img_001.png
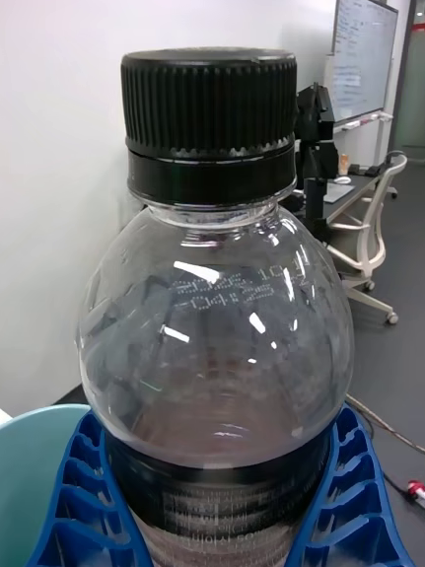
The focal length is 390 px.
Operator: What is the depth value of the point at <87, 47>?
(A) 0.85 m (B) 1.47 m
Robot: B
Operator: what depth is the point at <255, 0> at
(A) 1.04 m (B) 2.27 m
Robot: B
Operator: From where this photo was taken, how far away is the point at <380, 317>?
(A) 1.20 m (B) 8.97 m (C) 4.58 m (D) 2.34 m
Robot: D
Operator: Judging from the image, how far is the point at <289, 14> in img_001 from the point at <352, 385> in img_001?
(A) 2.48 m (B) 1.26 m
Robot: A
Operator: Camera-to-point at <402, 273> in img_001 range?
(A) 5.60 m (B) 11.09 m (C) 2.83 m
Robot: C
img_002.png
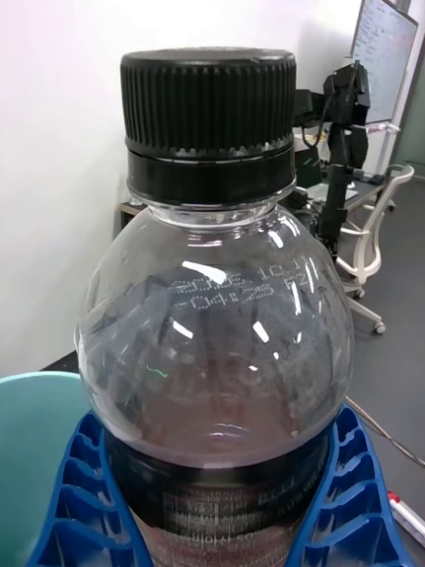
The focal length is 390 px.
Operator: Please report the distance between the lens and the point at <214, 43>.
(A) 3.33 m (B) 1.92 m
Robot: B
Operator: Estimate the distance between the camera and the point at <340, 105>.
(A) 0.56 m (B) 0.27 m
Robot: A
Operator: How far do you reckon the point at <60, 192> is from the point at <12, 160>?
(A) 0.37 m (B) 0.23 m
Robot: B
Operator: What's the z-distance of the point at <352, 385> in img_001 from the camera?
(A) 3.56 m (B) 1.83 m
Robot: B
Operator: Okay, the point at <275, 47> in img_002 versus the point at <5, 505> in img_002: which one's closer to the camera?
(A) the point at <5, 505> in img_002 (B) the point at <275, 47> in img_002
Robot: A
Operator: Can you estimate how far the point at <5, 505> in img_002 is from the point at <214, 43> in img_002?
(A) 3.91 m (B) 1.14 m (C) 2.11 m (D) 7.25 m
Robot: C
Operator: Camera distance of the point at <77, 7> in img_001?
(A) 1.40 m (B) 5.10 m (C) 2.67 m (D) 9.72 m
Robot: A
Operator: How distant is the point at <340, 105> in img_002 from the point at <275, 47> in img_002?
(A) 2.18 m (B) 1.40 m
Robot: A
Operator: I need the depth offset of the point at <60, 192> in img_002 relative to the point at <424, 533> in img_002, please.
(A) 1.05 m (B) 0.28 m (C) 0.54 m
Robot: B
